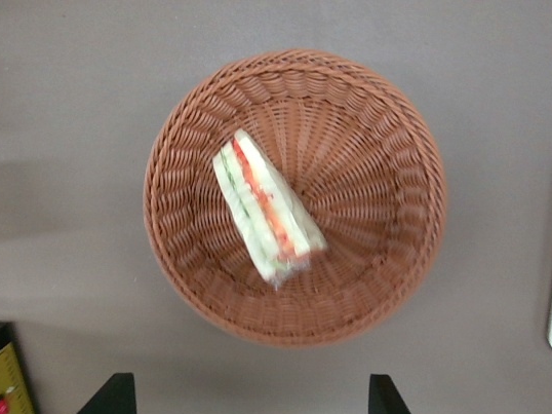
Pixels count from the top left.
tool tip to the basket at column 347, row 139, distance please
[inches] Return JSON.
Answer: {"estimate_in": 11.9}
